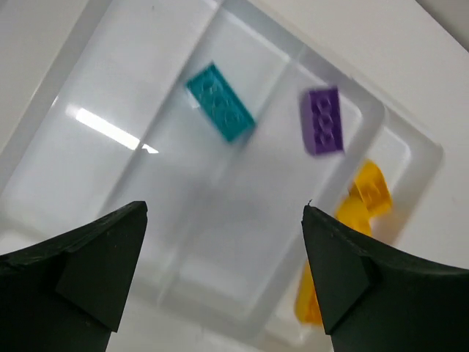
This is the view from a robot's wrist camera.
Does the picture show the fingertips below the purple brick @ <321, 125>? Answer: Yes.
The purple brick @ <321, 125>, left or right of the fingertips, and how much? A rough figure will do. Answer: Roughly 89mm right.
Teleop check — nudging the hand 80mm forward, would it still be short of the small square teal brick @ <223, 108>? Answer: yes
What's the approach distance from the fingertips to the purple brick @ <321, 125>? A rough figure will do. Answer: I'd say 137mm.
